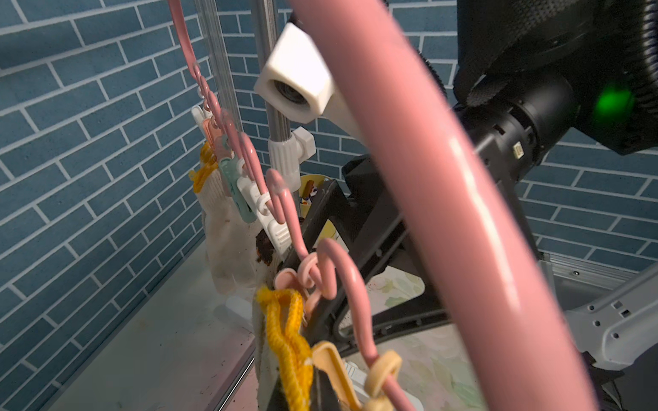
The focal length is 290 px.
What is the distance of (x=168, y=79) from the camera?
0.604 meters

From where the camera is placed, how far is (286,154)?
0.259m

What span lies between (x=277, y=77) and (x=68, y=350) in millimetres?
676

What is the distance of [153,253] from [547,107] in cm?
74.1

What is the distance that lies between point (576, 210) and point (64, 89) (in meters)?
0.956

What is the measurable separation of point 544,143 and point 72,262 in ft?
2.196

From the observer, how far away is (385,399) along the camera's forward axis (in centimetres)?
9.3

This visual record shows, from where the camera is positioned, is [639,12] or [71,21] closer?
[639,12]

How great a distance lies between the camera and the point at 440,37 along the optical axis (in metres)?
0.533

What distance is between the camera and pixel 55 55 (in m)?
0.405

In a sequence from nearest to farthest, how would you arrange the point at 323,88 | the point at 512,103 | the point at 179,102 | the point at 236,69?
the point at 323,88 < the point at 512,103 < the point at 179,102 < the point at 236,69

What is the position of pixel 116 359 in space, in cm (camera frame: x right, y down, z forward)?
(-41.3, 27.9, 50.8)

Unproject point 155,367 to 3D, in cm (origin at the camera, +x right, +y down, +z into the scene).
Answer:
(-32.8, 28.5, 50.0)

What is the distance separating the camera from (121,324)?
0.577 m

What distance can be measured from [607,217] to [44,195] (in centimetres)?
101.5

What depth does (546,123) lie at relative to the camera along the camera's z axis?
15.8cm

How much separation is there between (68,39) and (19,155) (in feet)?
0.613

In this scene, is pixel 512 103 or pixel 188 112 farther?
pixel 188 112

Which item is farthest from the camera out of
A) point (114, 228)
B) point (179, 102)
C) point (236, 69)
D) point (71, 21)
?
point (236, 69)

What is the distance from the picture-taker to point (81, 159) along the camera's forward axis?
46.2 centimetres

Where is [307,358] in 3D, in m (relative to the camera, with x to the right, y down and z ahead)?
(-0.007, 0.042, 0.084)

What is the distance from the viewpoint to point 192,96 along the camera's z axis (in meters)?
0.680
